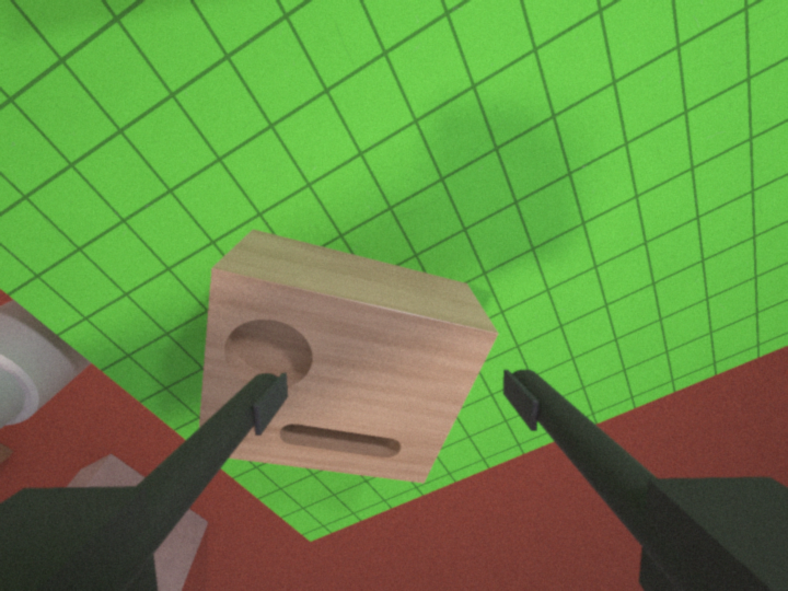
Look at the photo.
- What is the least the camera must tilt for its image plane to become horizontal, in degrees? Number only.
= 27
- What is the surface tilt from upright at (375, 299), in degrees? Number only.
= 0
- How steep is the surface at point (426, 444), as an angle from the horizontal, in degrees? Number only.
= 0
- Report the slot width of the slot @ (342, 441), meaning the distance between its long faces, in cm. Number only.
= 2.2
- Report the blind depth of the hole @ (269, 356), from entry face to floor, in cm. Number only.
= 1.5
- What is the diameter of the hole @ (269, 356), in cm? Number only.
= 5.5
